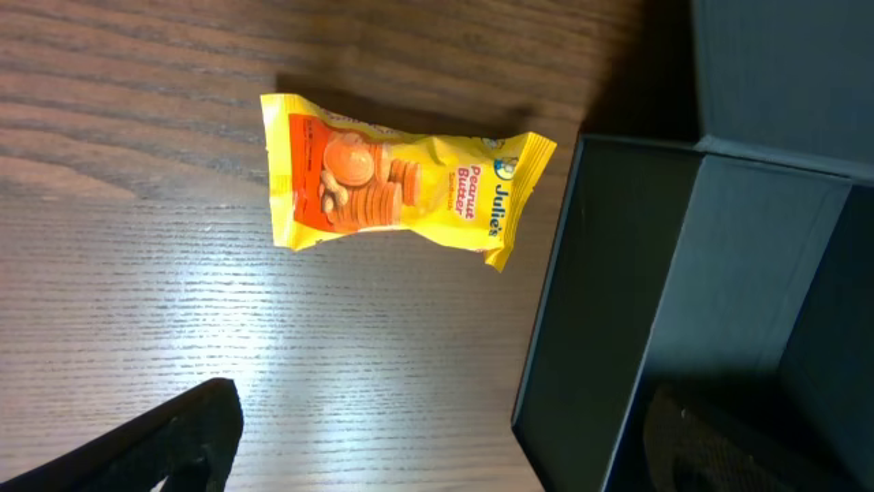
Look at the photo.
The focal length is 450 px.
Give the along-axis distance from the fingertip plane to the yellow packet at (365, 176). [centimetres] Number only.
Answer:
10.3
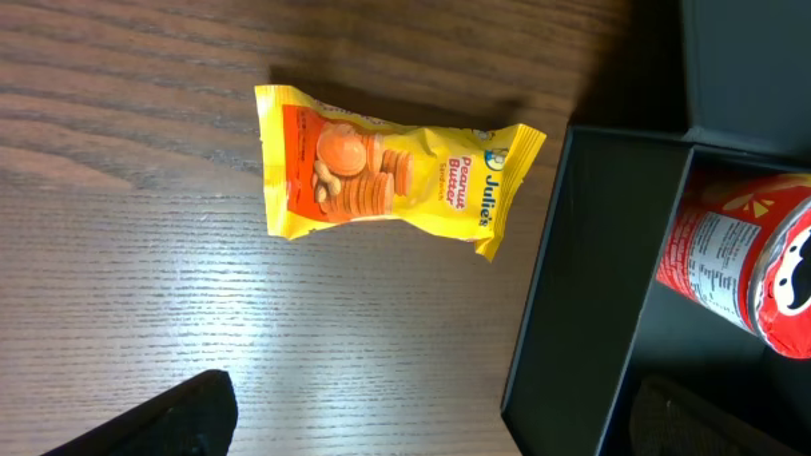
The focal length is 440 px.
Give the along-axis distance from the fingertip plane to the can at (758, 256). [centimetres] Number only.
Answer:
7.0
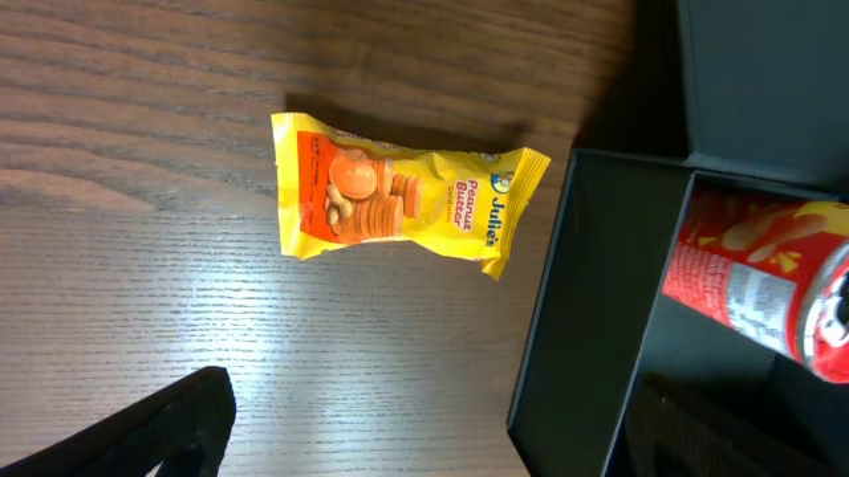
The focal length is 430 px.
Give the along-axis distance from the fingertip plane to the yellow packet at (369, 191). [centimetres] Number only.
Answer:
10.4
